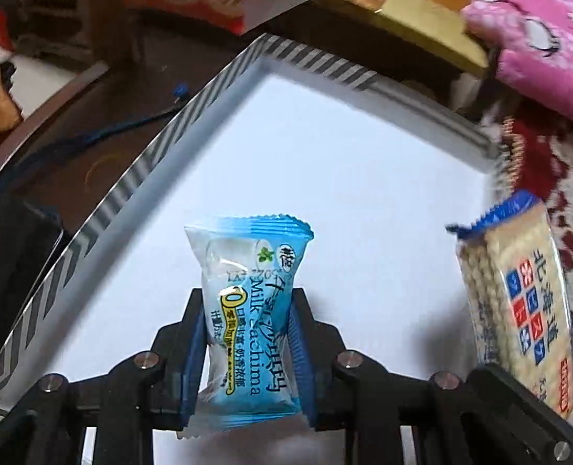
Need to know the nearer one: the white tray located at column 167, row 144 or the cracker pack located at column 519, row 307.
cracker pack
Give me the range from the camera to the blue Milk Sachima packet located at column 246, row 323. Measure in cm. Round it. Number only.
10
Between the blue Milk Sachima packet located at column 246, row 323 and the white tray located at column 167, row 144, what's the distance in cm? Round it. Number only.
13
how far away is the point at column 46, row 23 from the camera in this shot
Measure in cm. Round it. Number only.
61
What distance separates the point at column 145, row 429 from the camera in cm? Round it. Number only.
5
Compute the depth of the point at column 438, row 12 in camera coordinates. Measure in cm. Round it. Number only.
37
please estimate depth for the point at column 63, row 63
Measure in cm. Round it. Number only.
79
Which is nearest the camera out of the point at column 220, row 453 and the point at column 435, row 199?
point at column 220, row 453
